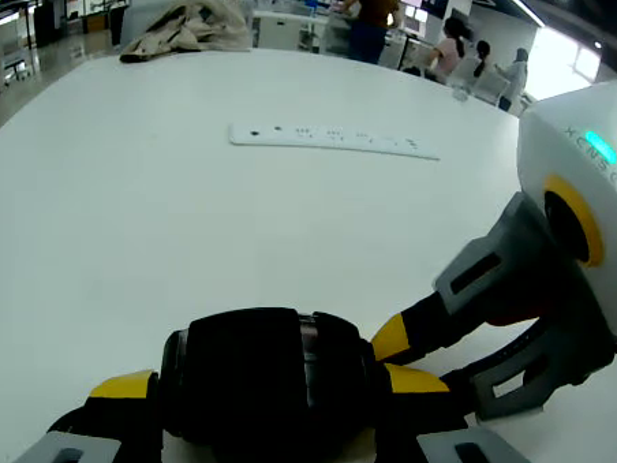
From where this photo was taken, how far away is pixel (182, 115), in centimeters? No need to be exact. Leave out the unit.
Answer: 34
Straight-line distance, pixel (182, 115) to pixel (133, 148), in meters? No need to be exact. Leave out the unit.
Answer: 0.10
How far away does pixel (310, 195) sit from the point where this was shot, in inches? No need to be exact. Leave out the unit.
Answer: 10
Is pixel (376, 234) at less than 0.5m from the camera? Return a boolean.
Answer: true
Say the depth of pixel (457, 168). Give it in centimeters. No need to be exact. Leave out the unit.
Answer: 39
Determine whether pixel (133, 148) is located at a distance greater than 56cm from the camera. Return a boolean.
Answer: false
